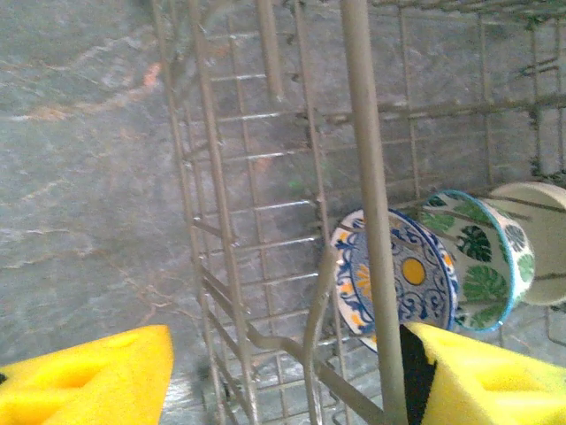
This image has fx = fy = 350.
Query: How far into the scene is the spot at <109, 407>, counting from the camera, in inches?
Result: The camera is 2.5 inches from the spot at <109, 407>.
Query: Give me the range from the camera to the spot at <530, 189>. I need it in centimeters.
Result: Its depth is about 32.2 centimeters.
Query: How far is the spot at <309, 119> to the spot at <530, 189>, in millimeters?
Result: Straight line: 216 millimeters.
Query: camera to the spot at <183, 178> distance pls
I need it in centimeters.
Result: 28.4 centimeters, roughly.
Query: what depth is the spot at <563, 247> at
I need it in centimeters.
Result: Depth: 31.0 centimeters.
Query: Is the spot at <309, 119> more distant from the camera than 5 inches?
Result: yes
